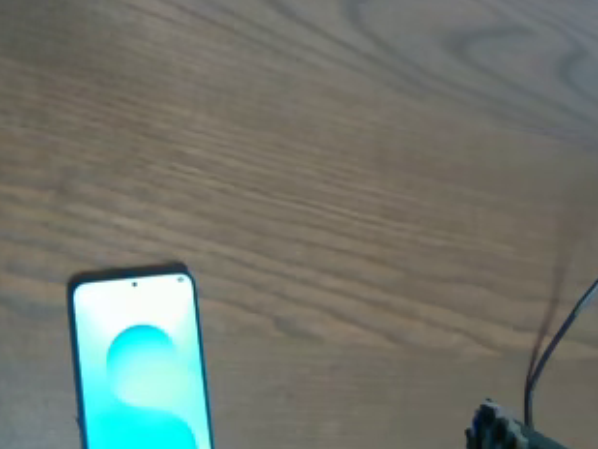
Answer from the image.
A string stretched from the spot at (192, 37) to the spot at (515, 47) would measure 0.31 m.
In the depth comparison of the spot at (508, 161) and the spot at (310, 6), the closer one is the spot at (310, 6).
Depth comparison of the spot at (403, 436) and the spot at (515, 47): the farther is the spot at (515, 47).
